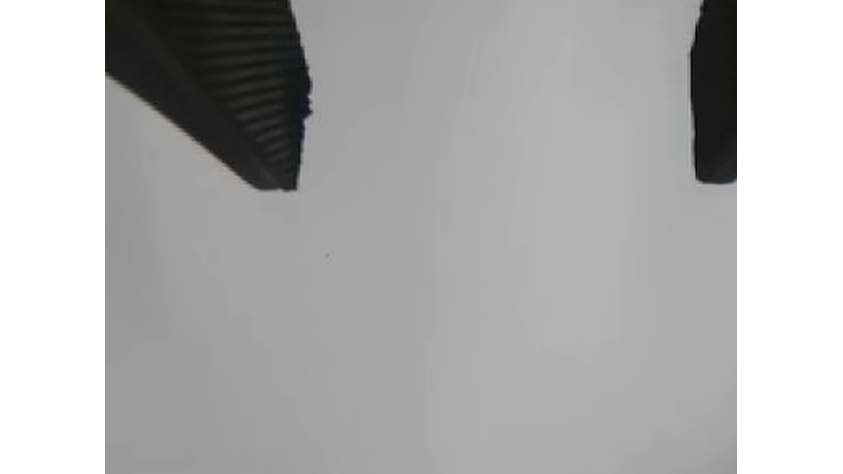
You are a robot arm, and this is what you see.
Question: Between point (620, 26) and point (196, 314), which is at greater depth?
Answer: point (196, 314)

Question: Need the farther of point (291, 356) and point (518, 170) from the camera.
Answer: point (291, 356)

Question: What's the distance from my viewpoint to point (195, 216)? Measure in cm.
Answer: 42.6

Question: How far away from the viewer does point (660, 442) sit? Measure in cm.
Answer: 47.5

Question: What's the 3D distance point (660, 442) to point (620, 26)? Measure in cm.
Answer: 26.4

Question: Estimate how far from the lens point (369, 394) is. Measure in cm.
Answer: 48.2

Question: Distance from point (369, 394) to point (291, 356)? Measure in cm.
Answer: 5.3

